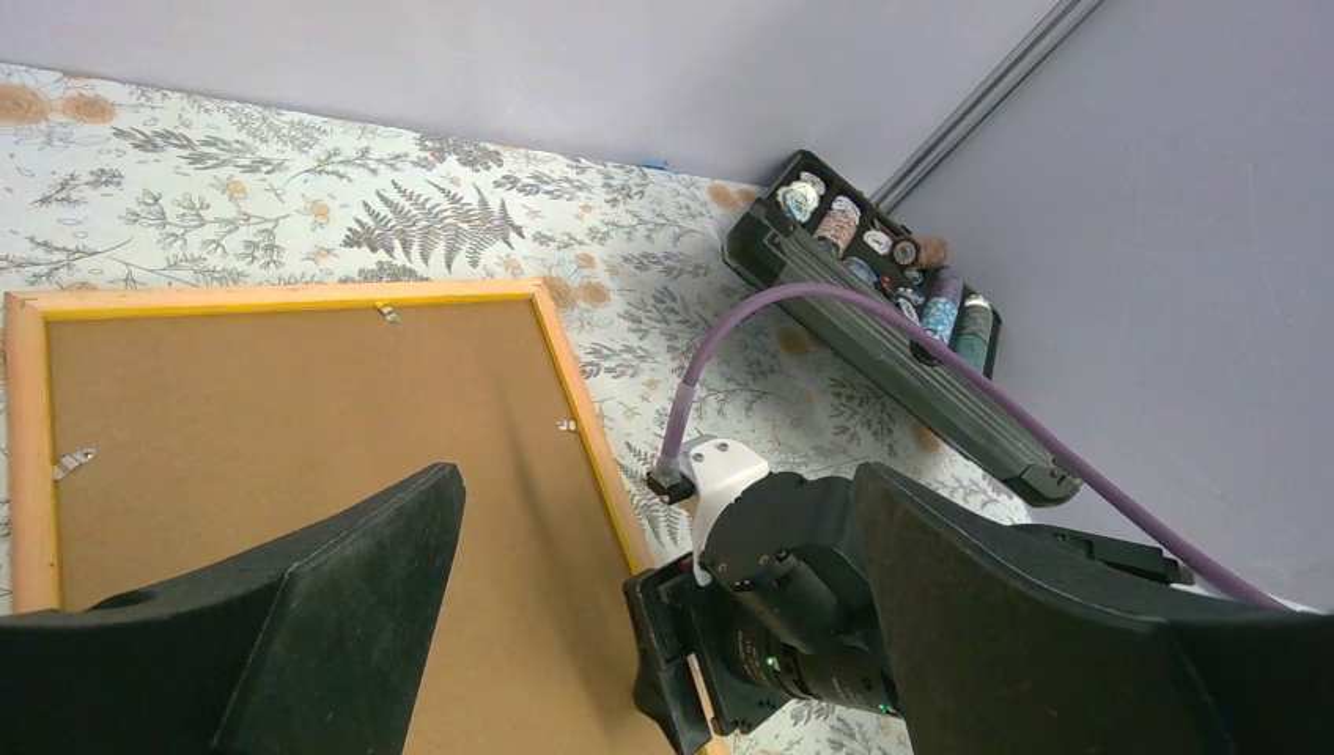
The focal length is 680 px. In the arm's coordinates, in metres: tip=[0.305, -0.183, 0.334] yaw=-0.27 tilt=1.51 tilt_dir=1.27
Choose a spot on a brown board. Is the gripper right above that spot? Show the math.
Brown board: at (257, 416)
Going straight down, the gripper lands at: (402, 713)
Gap right in the picture ≈ -0.126 m
Gap up in the picture ≈ 0.161 m
Picture right, in the arm's axes = (cos(yaw), sin(yaw)) = (cos(-0.27), sin(-0.27)) = (0.964, -0.267)
Picture up, in the arm's axes = (-sin(yaw), cos(yaw)) = (0.267, 0.964)
Move = gap right · picture right + gap up · picture up = -0.126 · (0.964, -0.267) + 0.161 · (0.267, 0.964) = (-0.078, 0.189) m
New position = tip + move = (0.305, -0.183) + (-0.078, 0.189) = (0.227, 0.006) m
Distance to move = √((-0.078)² + 0.189²) = 0.204 m
Lined up (within 0.02 m)? 0.204 ≥ 0.02, so no
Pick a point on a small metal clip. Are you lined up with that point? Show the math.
Small metal clip: at (81, 456)
Going straight down, the gripper lands at: (402, 713)
Gap right in the picture ≈ -0.197 m
Gap up in the picture ≈ 0.113 m
Picture right, in the arm's axes = (cos(yaw), sin(yaw)) = (cos(-0.27), sin(-0.27)) = (0.964, -0.267)
Picture up, in the arm's axes = (-sin(yaw), cos(yaw)) = (0.267, 0.964)
Move = gap right · picture right + gap up · picture up = -0.197 · (0.964, -0.267) + 0.113 · (0.267, 0.964) = (-0.160, 0.162) m
New position = tip + move = (0.305, -0.183) + (-0.160, 0.162) = (0.145, -0.021) m
Distance to move = √((-0.160)² + 0.162²) = 0.228 m
Lined up (within 0.02 m)? 0.228 ≥ 0.02, so no
